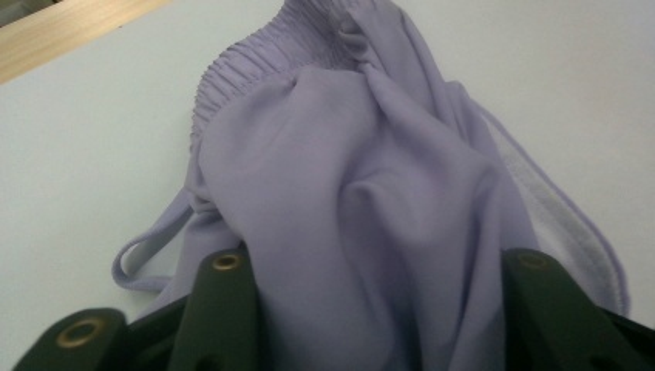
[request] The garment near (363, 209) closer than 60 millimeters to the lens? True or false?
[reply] false
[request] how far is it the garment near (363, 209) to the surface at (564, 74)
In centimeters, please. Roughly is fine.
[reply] 16
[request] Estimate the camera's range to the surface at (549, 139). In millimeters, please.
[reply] 156
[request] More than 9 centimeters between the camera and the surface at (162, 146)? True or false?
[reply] true
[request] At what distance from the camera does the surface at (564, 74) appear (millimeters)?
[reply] 177
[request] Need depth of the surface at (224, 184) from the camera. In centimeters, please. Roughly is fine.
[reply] 10
